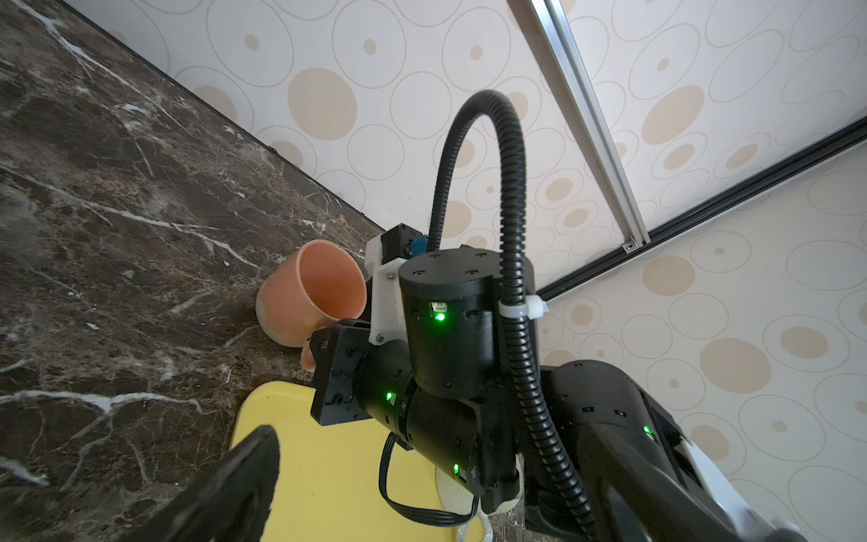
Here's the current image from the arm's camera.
Roughly where is the orange mug relative to the camera, in metres? Use x right, y down, z forward for the axes and give x, y, z.
(-0.143, 0.002, 0.369)

